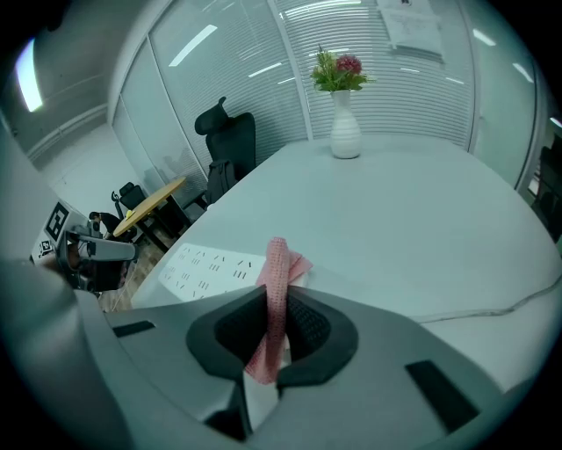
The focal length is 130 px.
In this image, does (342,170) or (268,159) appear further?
(268,159)

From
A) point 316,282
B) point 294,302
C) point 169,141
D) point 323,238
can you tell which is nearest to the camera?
point 294,302

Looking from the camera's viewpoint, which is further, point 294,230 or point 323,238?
point 294,230

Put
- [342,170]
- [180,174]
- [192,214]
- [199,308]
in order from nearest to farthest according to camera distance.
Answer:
[199,308], [342,170], [180,174], [192,214]

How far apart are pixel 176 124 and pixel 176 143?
0.23 metres

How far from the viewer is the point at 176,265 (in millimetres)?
177

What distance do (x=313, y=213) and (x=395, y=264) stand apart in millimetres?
146

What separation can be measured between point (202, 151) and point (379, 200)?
1.42 meters

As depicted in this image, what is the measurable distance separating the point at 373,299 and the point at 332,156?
17.51 inches

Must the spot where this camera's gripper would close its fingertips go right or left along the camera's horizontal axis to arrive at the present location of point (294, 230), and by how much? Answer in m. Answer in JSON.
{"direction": "right", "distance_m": 0.032}

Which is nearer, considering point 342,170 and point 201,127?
point 342,170

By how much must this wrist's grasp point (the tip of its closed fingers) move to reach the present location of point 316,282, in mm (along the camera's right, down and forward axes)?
(49, 17, 30)

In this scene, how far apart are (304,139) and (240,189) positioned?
24.46 inches

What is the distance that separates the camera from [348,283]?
0.12 meters

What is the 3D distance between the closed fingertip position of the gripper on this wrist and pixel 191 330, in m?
0.07

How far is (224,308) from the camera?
6.5cm

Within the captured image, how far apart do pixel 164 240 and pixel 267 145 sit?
7.410ft

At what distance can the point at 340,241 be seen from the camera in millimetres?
169

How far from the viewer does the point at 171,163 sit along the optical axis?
1360 millimetres

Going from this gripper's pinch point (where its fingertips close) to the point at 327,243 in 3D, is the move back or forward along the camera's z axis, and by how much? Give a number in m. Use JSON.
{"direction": "forward", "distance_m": 0.067}

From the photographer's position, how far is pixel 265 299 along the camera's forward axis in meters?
0.09

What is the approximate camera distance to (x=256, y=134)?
84.2cm

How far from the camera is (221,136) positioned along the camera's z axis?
2.678ft

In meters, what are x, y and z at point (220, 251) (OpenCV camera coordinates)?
(-0.082, 0.046, 0.177)

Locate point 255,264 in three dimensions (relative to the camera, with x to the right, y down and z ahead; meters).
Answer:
(-0.026, 0.051, 0.148)

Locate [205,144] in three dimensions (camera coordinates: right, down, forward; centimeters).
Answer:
(-66.6, -68.8, 102.9)

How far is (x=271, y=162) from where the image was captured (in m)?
0.55
